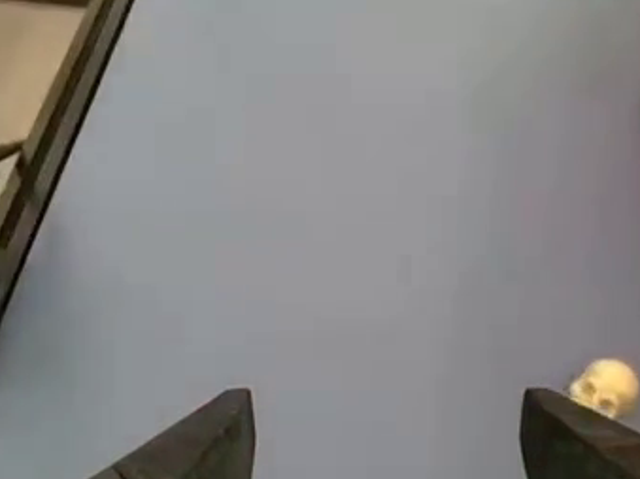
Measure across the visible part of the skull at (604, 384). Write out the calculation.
True span ≈ 2.2 cm
Opposite edges: (582, 373), (634, 399)
Span in the image = √((634 - 582)² + (399 - 373)²) = 58 px
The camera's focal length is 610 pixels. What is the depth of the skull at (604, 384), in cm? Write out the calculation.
Distance from the camera = focal length × true span / span in the image = 610 × 2.2 / 58 = 23.1 cm
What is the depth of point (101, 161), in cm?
28.1
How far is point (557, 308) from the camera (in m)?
0.251
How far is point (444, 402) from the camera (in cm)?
23.0
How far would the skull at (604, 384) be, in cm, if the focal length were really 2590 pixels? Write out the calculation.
Distance from the camera = focal length × true span / span in the image = 2590 × 2.2 / 58 = 98.2 cm
